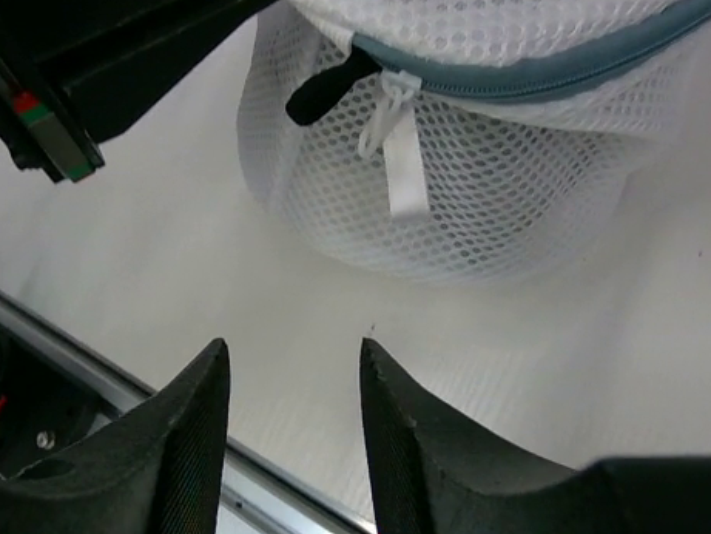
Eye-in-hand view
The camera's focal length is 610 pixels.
Operator: How far away from the viewer does the bag at 505,104 sit? Measure in cm. Digits only.
Robot: 14.2
Operator: depth of the spot at 207,414
Measure in cm. Digits only.
Robot: 10.7
Operator: How far off is the spot at 357,391 from whoever took this picture? Measure in cm. Digits only.
Robot: 28.9
Operator: I need the actual distance from the spot at 347,99 to the bag at 505,104, not the on-screen one. Measure in cm. Digits only.
Robot: 4.2
Operator: what is distance of the spot at 229,273 to the camera
Measure in cm. Digits only.
Robot: 34.2
Operator: If I'm looking through this camera, how far away is the spot at 131,354? Measure in cm. Digits only.
Robot: 34.9
Operator: Depth to the spot at 353,403, please. Measure in cm. Digits only.
Robot: 28.8
Operator: Find how much deeper the spot at 574,369 is than the spot at 347,99 in this image. Measure in cm. Digits only.
Robot: 9.6
